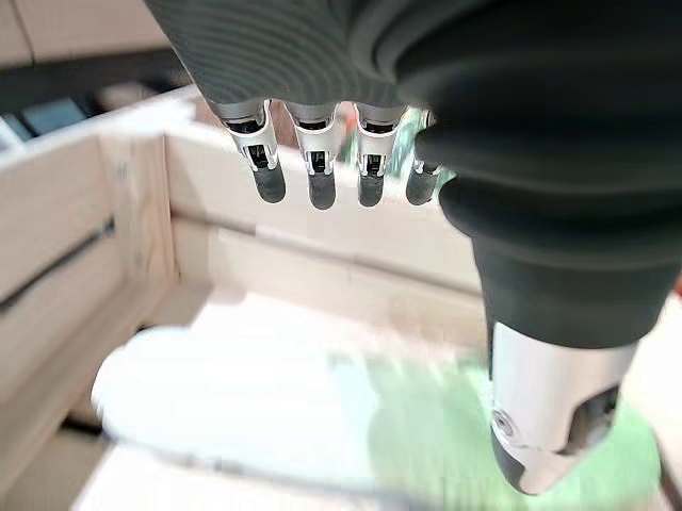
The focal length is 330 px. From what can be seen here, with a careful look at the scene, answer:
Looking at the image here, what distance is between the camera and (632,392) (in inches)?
8.77

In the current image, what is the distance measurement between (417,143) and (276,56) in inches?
1.34

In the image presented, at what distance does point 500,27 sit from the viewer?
4.4 centimetres

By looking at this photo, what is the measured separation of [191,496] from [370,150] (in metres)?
0.20

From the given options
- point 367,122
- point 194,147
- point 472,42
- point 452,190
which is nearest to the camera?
point 472,42

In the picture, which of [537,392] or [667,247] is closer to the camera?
[667,247]

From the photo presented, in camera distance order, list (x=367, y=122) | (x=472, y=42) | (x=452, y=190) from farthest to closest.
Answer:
(x=367, y=122) > (x=452, y=190) > (x=472, y=42)

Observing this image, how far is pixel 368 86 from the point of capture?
0.07m

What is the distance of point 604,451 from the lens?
0.632 feet

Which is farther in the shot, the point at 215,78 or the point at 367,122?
the point at 367,122

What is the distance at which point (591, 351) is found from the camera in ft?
0.22

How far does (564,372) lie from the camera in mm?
70

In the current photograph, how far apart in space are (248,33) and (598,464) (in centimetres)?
25.6

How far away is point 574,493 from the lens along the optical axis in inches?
7.46

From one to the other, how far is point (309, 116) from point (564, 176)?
105 mm

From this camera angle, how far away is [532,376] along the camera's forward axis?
0.07m

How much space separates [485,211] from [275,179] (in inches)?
4.69

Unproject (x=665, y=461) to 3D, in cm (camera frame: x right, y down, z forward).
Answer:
(18.1, 10.6, 19.1)

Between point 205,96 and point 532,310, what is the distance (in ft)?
0.32

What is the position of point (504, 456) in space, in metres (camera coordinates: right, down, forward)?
(0.042, 0.049, 0.091)

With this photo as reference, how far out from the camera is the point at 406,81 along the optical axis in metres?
0.06

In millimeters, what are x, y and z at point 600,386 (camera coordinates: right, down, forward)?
(53, 23, 71)

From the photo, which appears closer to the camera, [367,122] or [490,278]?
[490,278]
